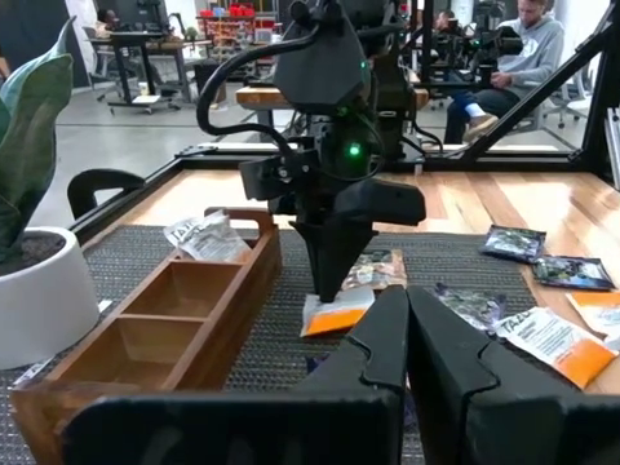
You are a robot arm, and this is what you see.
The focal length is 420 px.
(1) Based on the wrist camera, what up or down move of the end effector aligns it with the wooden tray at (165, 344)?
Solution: 0.124 metres down.
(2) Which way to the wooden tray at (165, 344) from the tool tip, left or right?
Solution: Left.
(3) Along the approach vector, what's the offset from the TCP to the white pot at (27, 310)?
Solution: 0.168 metres.
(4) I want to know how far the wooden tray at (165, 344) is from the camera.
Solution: 0.308 metres.
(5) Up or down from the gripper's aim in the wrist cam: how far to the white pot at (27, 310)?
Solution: 0.098 metres down.
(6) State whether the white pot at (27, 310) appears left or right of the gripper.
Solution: Left.
